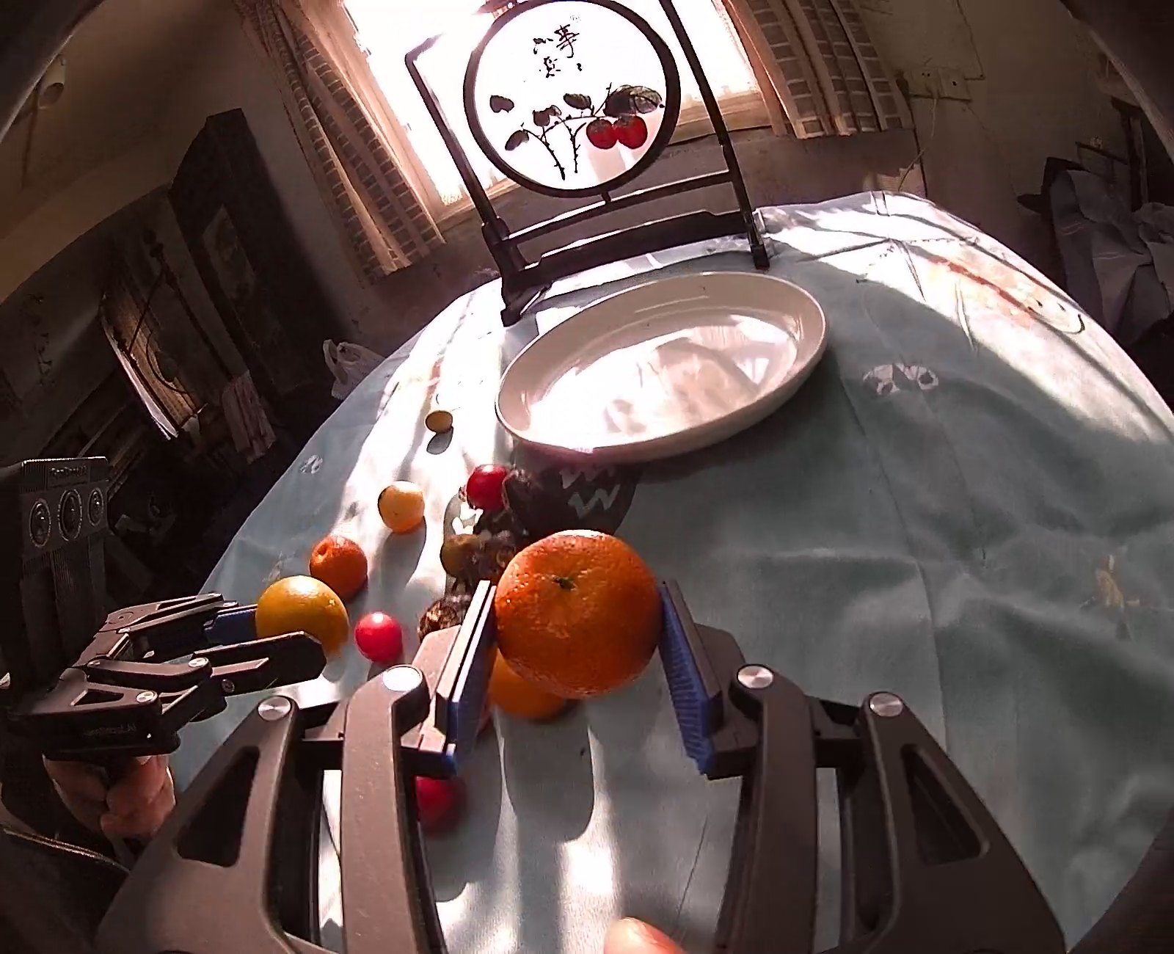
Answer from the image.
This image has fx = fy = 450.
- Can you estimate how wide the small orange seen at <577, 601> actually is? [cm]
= 4.1
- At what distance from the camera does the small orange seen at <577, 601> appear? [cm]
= 10.1
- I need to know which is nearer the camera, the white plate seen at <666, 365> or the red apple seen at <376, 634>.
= red apple
